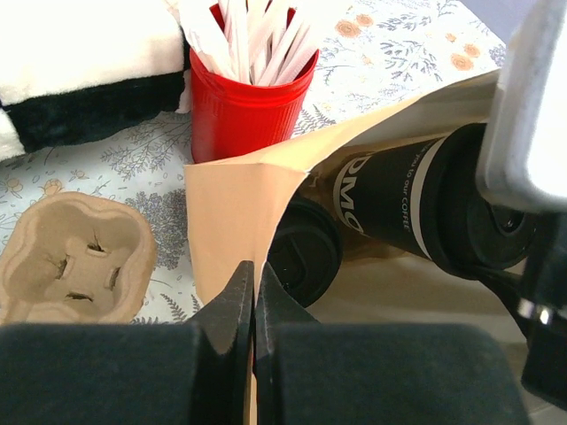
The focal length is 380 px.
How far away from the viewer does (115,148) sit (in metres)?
0.41

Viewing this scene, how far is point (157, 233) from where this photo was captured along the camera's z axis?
37.4 cm

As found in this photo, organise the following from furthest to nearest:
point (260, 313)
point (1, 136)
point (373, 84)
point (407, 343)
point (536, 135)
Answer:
point (373, 84)
point (1, 136)
point (260, 313)
point (536, 135)
point (407, 343)

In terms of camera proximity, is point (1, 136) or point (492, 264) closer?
point (492, 264)

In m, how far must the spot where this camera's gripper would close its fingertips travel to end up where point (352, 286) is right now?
0.20

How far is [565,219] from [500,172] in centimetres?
1.2

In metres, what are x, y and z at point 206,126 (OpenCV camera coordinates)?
(-0.068, -0.076, 0.333)

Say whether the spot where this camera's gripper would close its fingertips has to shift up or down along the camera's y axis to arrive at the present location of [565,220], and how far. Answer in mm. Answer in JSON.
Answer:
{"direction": "up", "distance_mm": 19}

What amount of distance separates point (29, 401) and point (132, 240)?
0.30m

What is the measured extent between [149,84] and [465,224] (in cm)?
27.2

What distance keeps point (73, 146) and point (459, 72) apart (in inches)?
21.38

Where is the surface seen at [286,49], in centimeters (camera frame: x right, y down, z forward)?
(0.2, -13.5, 31.7)

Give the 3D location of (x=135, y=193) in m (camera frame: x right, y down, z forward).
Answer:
(-0.154, -0.020, 0.389)

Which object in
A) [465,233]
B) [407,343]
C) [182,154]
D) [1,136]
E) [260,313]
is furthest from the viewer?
[182,154]

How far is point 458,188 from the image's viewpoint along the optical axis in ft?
0.65

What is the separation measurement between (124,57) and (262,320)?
0.948 ft

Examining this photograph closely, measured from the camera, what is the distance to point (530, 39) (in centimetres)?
6.7

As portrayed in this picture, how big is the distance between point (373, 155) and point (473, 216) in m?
0.09

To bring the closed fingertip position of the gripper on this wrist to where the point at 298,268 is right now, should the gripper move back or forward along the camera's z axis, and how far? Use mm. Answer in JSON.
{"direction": "forward", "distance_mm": 107}

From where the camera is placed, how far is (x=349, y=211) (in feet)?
0.92

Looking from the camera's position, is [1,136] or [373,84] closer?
[1,136]

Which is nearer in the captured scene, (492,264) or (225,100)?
(492,264)

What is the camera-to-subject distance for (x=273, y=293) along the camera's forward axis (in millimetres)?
106

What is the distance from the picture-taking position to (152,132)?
426mm

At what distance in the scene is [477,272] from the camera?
0.21m

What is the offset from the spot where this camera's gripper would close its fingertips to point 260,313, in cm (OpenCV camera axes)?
(0.5, 0.4, -5.7)

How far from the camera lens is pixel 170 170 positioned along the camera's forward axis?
0.41 meters
